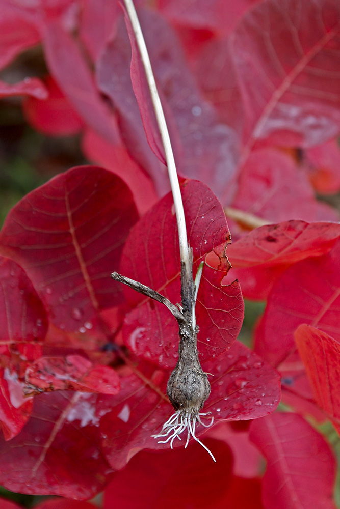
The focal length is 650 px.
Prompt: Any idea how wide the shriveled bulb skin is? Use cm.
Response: 1.4

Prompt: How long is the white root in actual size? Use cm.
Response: 2.2

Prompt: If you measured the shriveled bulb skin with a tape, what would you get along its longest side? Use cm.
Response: 2.7

